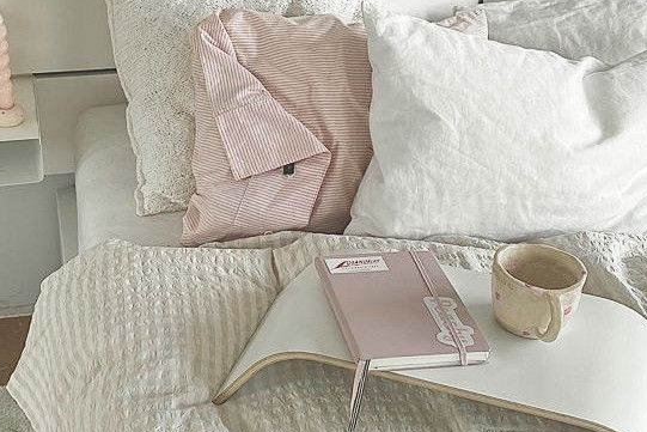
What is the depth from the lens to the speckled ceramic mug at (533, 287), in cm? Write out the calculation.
Opposite edges: (538, 244), (539, 340)
Real size across the view ≈ 11.8 cm
Apparent size = sqrt((539 - 538)^2 + (340 - 244)^2) = 96 px
Focal length ≈ 1060 px
Distance = focal length * real size / apparent size = 1060 * 11.8 / 96 = 130.3 cm
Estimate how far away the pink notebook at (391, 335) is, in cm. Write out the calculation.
Opposite edges: (319, 257), (355, 427)
Real size across the view ≈ 21.2 cm
Apparent size = sqrt((355 - 319)^2 + (427 - 257)^2) = 174 px
Distance = focal length * real size / apparent size = 1060 * 21.2 / 174 = 129.1 cm
